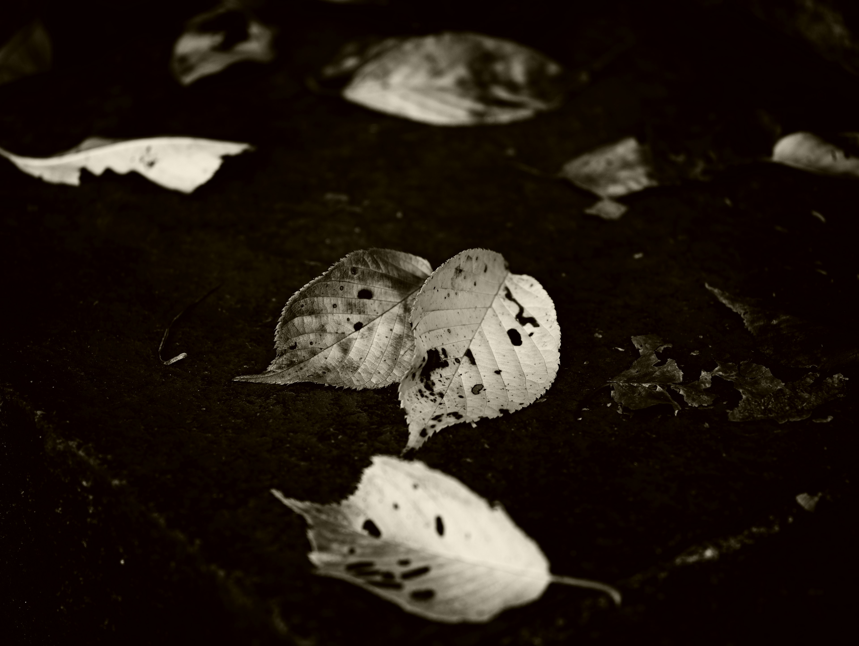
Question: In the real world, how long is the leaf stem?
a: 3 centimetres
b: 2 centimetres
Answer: b

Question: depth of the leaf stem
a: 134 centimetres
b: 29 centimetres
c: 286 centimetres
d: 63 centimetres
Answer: b

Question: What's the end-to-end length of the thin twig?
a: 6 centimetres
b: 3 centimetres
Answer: b

